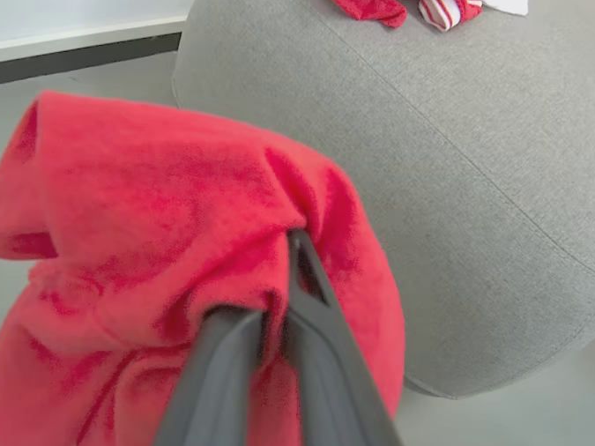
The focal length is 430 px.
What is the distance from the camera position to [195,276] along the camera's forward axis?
0.082 meters

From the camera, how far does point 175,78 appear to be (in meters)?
0.564

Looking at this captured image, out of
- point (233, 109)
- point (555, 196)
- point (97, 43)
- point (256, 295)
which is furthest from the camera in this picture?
point (97, 43)

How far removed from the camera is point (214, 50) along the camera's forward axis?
1.595 feet

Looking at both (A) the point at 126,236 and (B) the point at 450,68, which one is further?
(B) the point at 450,68

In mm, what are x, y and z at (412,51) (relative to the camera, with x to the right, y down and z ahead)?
(111, -166, 417)

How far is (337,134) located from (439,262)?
154mm

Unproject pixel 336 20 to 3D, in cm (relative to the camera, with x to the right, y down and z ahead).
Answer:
(3.9, -20.0, 42.1)

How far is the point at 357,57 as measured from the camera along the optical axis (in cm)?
41.2

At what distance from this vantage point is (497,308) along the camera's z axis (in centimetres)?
39.6

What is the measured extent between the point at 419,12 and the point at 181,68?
0.295 m

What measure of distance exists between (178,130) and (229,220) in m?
0.022

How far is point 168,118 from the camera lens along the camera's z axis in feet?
0.293

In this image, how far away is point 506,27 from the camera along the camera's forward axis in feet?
1.594

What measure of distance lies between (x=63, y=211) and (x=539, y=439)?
782 mm

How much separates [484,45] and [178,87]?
0.369 m

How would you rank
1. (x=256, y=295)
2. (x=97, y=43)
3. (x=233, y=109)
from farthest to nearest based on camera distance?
(x=97, y=43) > (x=233, y=109) > (x=256, y=295)

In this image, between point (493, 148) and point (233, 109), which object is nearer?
point (493, 148)

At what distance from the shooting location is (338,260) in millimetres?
106

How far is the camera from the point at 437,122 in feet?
1.297

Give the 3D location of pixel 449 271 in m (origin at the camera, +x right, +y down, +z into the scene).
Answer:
(0.138, 0.044, 0.406)

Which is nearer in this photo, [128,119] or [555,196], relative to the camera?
[128,119]

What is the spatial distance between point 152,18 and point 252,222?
76.7 centimetres
